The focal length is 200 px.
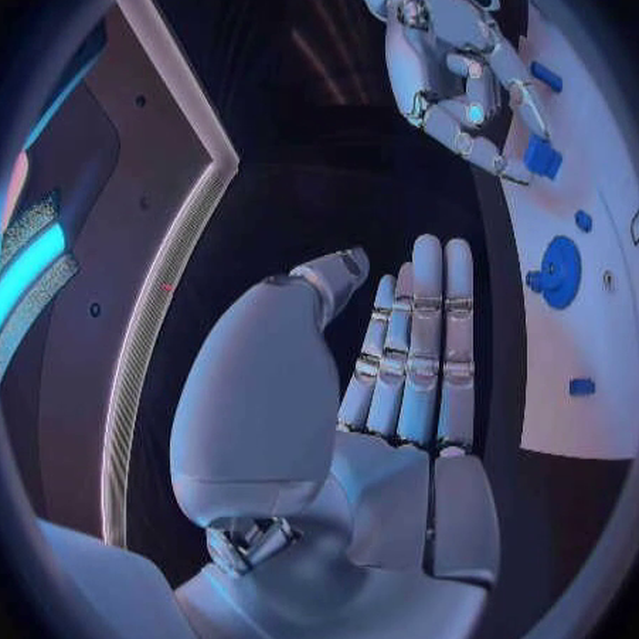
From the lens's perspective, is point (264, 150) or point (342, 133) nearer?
point (342, 133)

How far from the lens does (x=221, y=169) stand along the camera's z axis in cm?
154.2

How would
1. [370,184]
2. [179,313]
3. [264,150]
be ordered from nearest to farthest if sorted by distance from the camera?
[370,184]
[179,313]
[264,150]

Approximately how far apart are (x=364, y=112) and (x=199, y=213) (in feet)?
4.771

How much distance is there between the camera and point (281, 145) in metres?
1.375

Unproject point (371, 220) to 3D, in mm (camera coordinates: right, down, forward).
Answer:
(230, -354, 784)

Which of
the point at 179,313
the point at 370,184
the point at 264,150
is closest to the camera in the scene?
the point at 370,184

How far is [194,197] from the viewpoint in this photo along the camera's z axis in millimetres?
1341

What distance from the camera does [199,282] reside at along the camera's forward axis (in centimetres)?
110.9

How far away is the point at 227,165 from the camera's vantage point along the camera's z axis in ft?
5.210

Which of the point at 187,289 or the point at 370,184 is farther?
the point at 187,289

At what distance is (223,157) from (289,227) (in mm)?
1399

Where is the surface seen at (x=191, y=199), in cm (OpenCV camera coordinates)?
(-111.5, -83.2, 132.6)

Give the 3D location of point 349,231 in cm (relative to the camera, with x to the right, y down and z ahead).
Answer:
(13.1, -31.5, 81.2)

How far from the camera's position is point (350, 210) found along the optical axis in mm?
850

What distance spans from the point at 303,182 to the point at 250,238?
0.430 meters

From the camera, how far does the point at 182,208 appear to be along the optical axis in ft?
4.241

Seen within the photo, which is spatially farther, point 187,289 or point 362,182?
point 187,289

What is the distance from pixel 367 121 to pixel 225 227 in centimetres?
114.3

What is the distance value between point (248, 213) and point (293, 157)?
0.472 metres

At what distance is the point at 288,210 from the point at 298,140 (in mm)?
704

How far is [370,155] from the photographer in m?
0.920

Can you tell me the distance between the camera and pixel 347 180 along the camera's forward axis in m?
0.925
